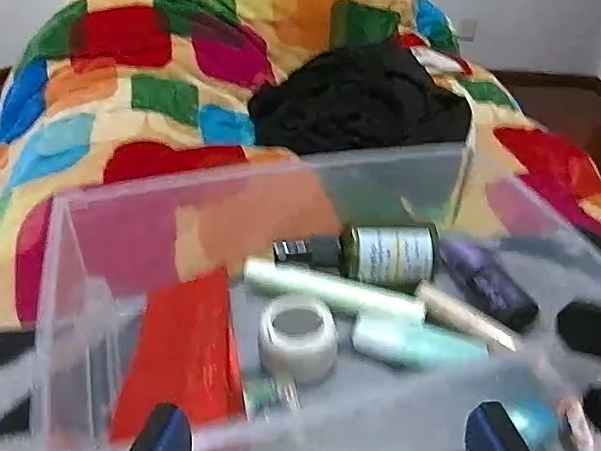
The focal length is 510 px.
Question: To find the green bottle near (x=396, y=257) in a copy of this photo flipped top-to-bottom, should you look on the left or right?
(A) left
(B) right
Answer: (B) right

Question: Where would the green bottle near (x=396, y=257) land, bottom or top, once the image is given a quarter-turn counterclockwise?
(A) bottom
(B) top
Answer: (B) top

